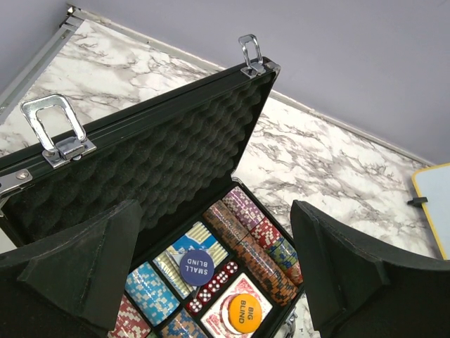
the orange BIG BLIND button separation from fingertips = 27.8 cm.
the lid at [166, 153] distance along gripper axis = 11.3 cm.
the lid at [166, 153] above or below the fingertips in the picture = Above.
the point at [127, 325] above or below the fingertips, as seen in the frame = Below.
